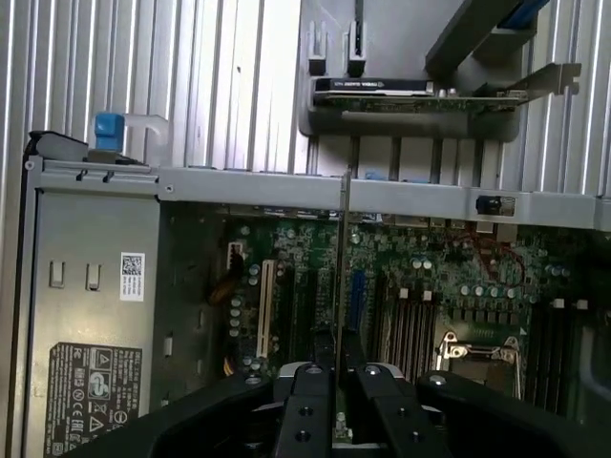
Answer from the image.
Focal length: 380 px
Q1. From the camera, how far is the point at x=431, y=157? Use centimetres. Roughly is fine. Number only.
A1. 36

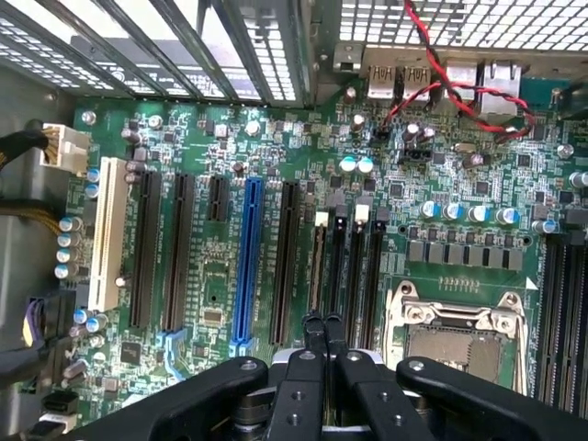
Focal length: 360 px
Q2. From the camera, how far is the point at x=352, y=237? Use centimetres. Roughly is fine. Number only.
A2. 20

